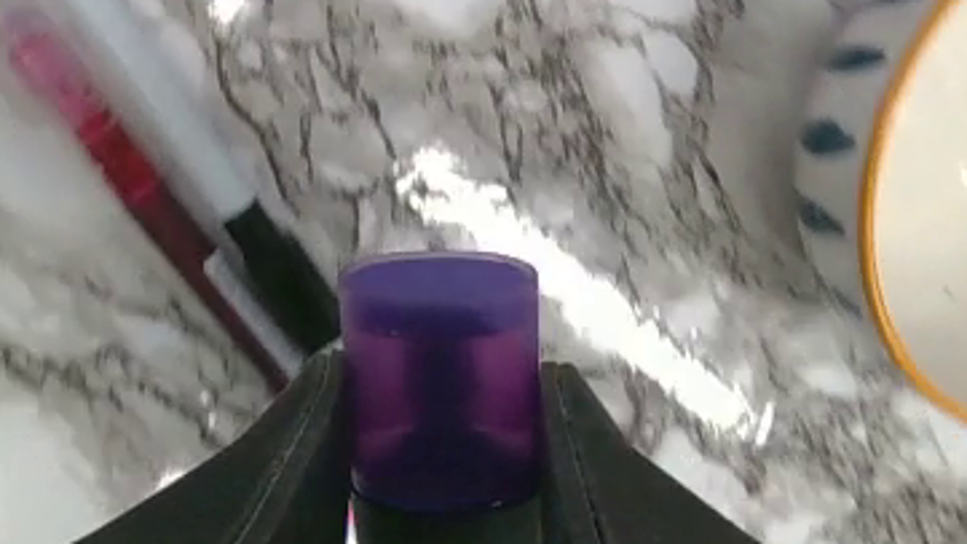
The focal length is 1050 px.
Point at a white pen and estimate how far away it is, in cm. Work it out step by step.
Pixel: (116, 46)
Endpoints: (134, 134), (191, 94)
Size in pixels = √((191 - 134)² + (134 - 94)²) = 70 px
Real size ≈ 1.3 cm
Depth = focal length · real size / size in pixels = 1050 · 1.3 / 70 = 19.5 cm
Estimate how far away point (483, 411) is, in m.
0.14
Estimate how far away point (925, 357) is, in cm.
22.9
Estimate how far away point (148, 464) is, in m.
0.22
